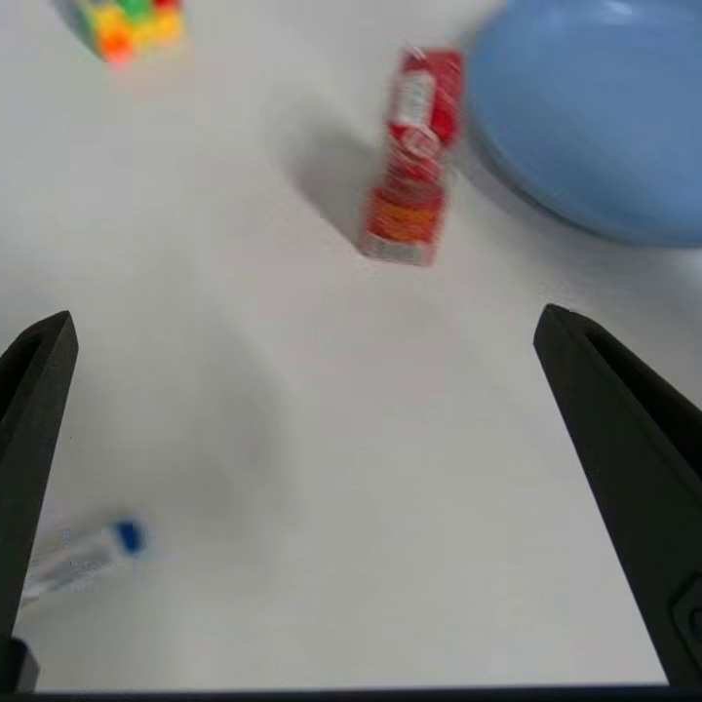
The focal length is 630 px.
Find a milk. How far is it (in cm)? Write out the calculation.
Position in the image: (412, 160)
Edge pixels: (394, 261), (435, 48)
Apparent span = sqrt((435 - 394)^2 + (261 - 48)^2) = 217 px
True span ≈ 9.6 cm
Depth = focal length * true span / apparent span = 630 * 9.6 / 217 = 27.9 cm
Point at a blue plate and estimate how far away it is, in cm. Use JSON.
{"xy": [666, 117], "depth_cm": 35.3}
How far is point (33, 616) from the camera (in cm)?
24.7
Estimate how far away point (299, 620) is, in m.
0.243
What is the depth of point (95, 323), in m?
0.308
